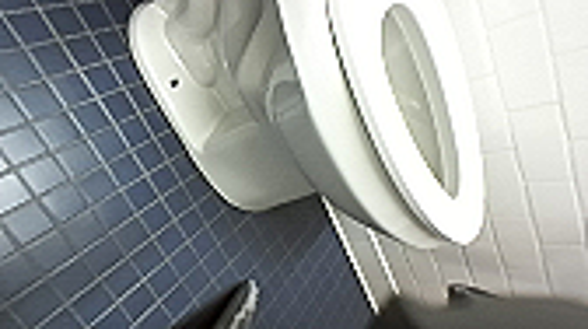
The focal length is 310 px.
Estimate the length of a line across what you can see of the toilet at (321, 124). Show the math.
Physical size ≈ 54.9 cm
Edge pixels: (173, 124), (474, 124)
Size in the image = 474 - 173 = 301 px
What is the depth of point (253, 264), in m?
0.73
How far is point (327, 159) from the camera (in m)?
0.37
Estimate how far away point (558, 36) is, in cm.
51.8
